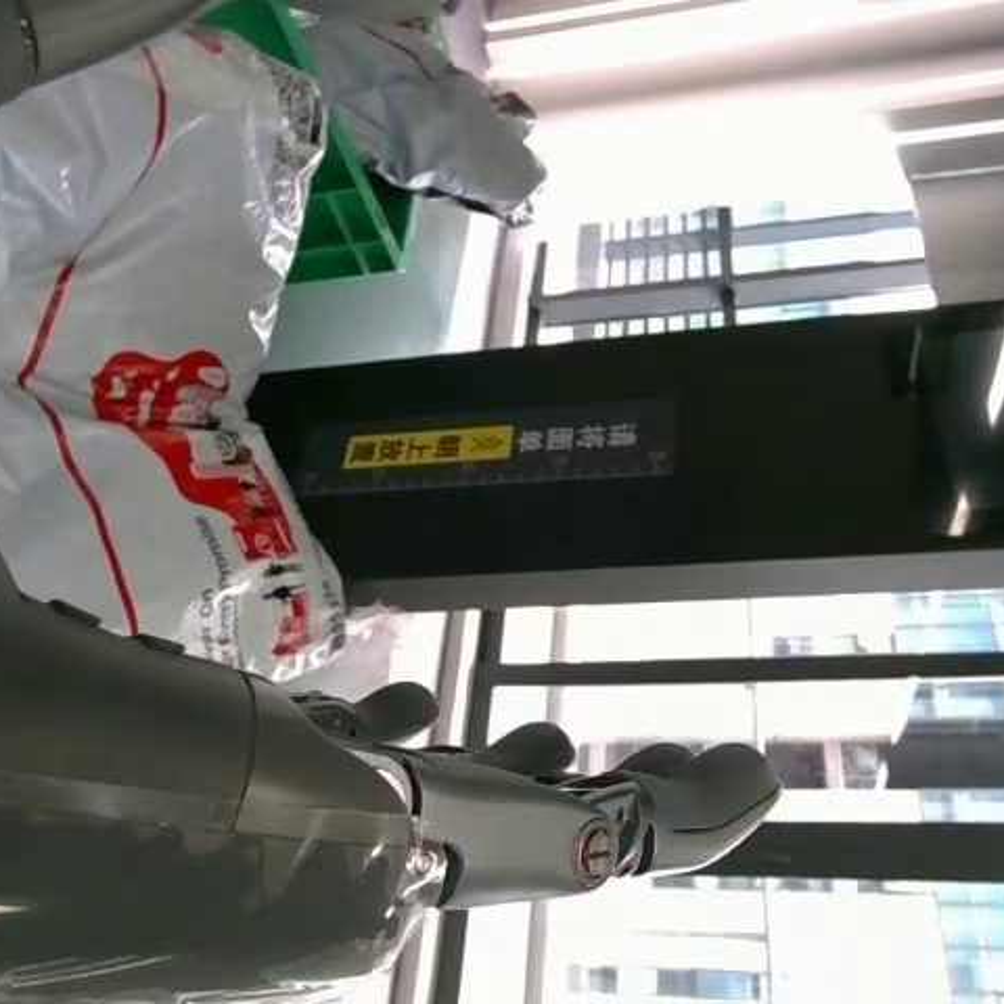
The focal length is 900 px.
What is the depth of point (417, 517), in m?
0.459
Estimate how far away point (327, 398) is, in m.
0.521
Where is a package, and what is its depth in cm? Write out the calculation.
Location: (425, 124)
Endpoints: (376, 173), (463, 71)
Span in the image = √((463 - 376)² + (173 - 71)²) = 134 px
True span ≈ 9.9 cm
Depth = focal length · true span / span in the image = 900 · 9.9 / 134 = 66.5 cm
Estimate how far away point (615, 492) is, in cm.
44.1
